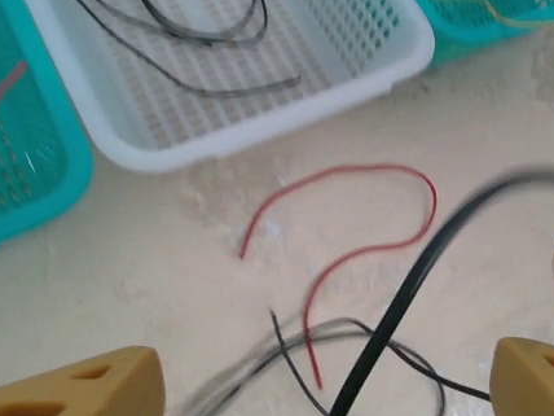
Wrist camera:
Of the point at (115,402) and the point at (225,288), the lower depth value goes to the point at (115,402).
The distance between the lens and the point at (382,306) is 413 millimeters.
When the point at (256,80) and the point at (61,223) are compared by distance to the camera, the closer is the point at (61,223).
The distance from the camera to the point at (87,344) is 368 millimeters.
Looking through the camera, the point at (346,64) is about 460 millimeters away.
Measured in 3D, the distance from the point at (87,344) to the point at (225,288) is 103 millimeters.
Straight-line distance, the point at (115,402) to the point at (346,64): 424 millimeters.
